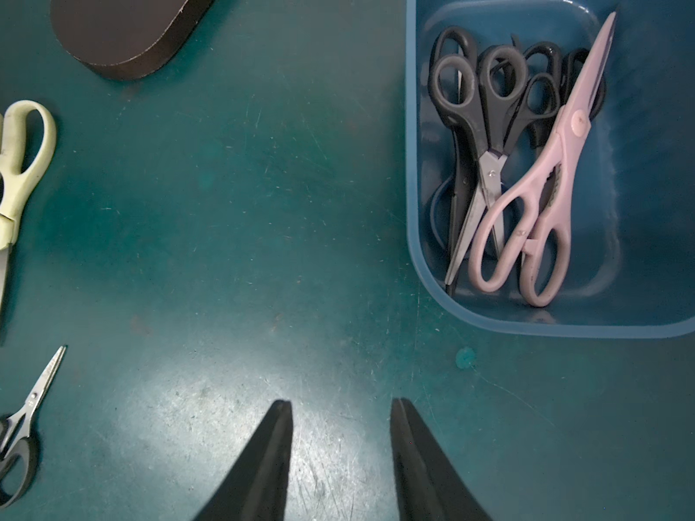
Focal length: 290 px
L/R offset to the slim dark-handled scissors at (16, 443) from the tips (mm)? 247 millimetres left
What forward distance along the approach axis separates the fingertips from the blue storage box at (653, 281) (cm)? 9.3 centimetres
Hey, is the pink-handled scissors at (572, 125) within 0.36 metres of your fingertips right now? Yes
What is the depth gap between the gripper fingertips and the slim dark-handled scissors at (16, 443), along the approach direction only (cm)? 7.9 centimetres
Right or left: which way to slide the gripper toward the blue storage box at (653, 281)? Right
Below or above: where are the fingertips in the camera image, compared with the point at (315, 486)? Above
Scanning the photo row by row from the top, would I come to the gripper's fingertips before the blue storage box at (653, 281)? No
